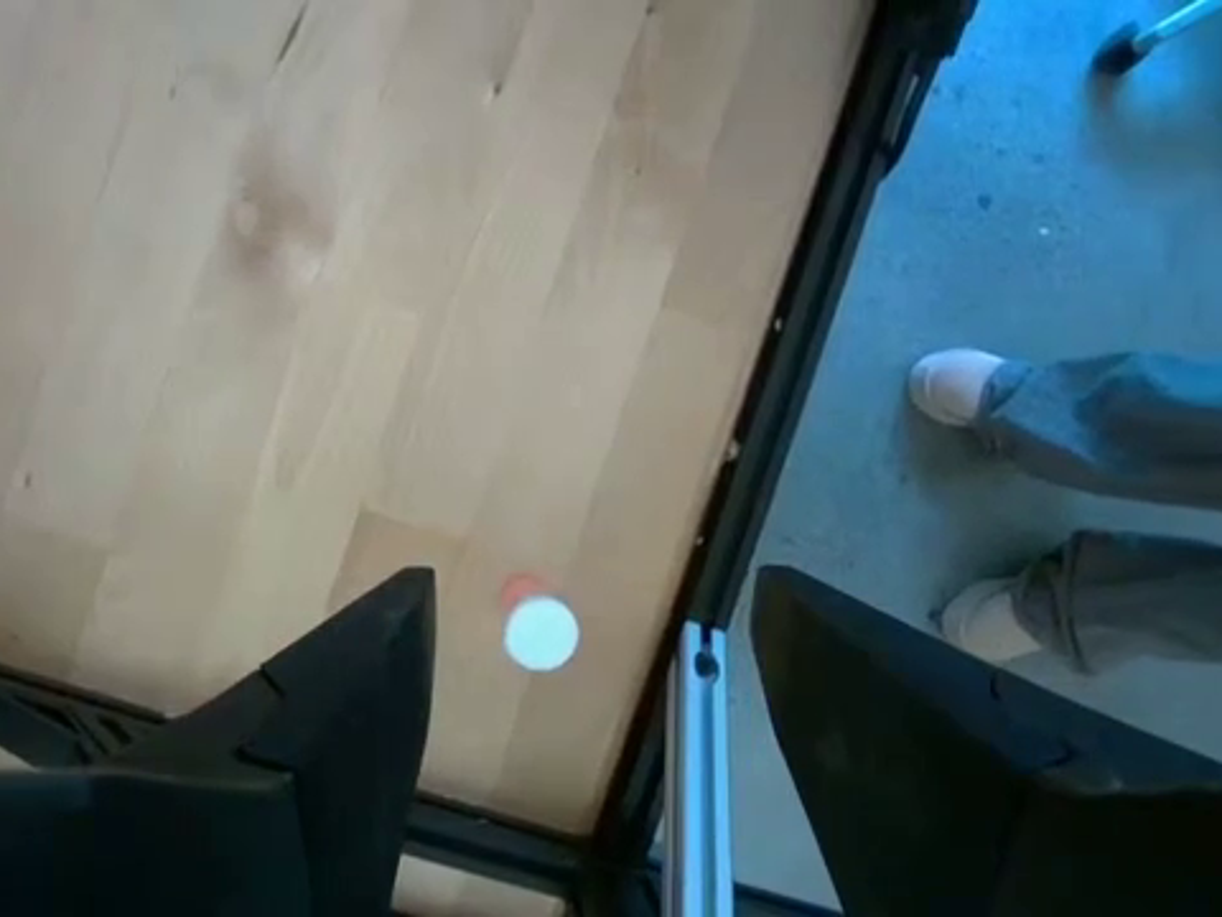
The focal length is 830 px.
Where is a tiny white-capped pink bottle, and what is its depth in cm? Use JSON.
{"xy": [540, 632], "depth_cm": 30.5}
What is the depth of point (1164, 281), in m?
1.330
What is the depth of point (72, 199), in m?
0.335
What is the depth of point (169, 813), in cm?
4.1
